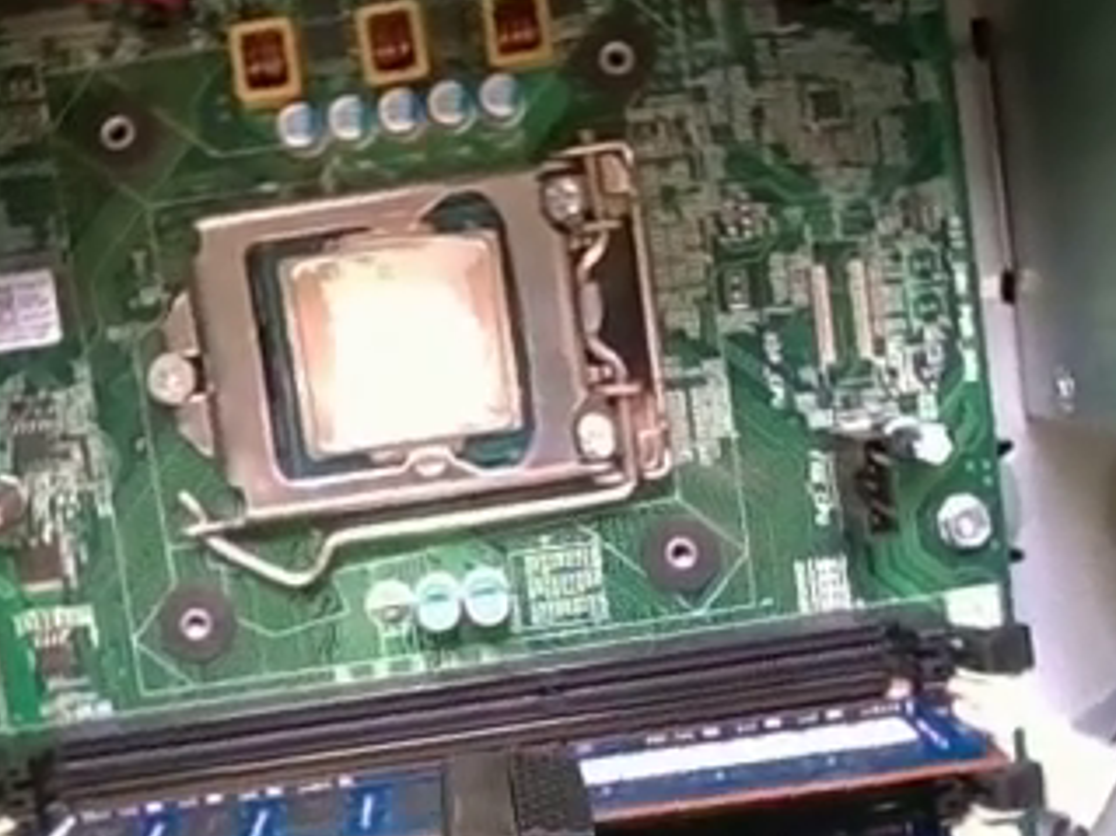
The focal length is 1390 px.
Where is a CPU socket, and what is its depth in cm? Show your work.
Pixel: (418, 358)
Endpoints: (177, 416), (655, 327)
Span in the image = √((655 - 177)² + (416 - 327)²) = 486 px
Real span ≈ 7.3 cm
Distance = focal length × real span / span in the image = 1390 × 7.3 / 486 = 20.9 cm
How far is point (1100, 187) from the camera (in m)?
0.186
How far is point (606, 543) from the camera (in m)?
0.212
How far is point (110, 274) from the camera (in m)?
0.209
